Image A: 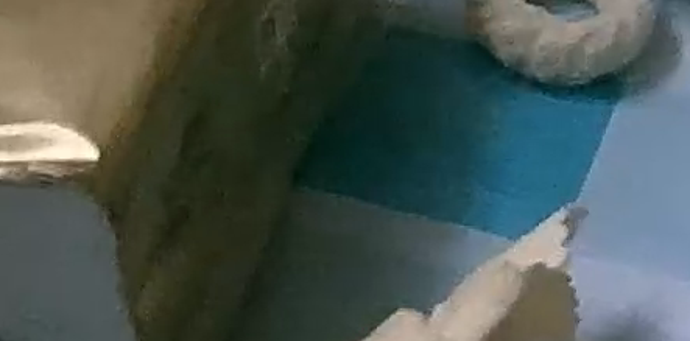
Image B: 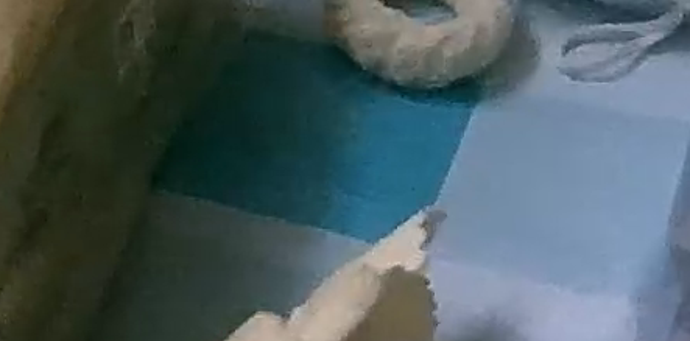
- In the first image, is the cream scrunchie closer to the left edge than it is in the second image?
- no
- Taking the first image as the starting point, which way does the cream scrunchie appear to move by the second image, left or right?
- left
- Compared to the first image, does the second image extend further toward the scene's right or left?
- right
